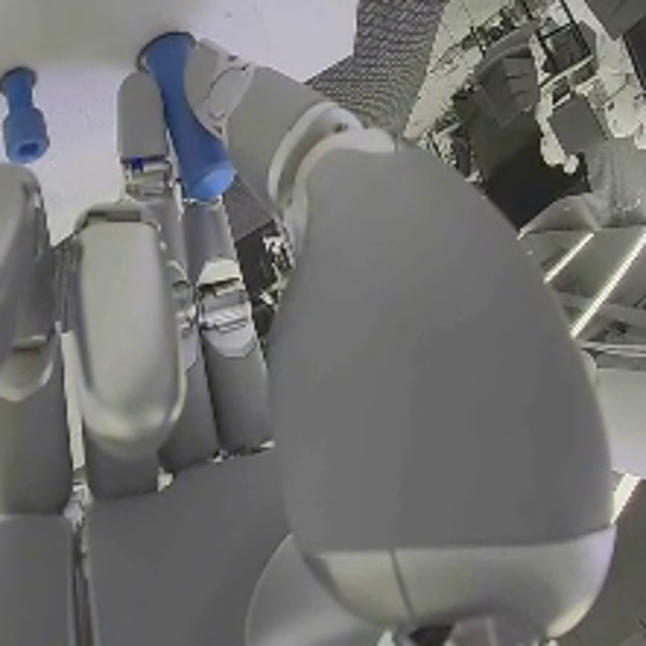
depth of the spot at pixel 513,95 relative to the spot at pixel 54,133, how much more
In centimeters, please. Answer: 138.7
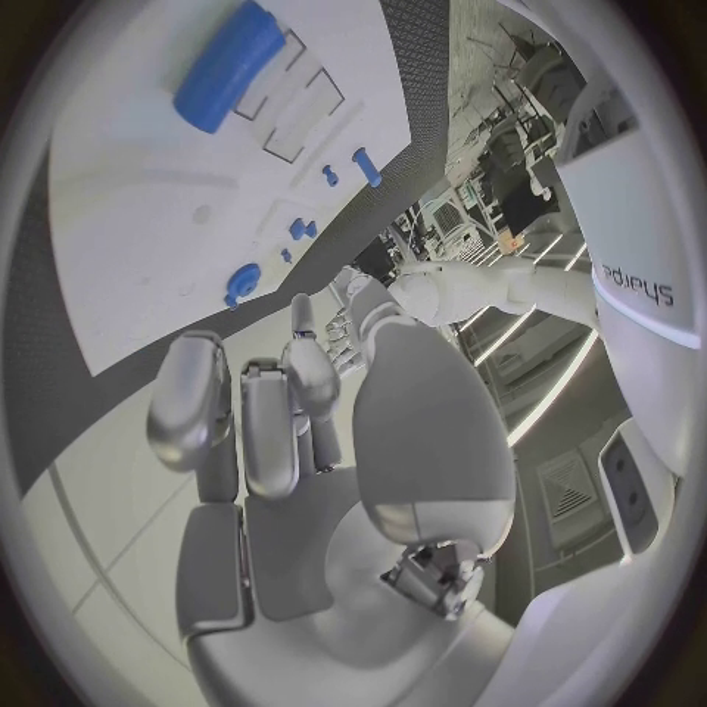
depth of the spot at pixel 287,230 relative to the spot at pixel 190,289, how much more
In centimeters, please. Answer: 6.6
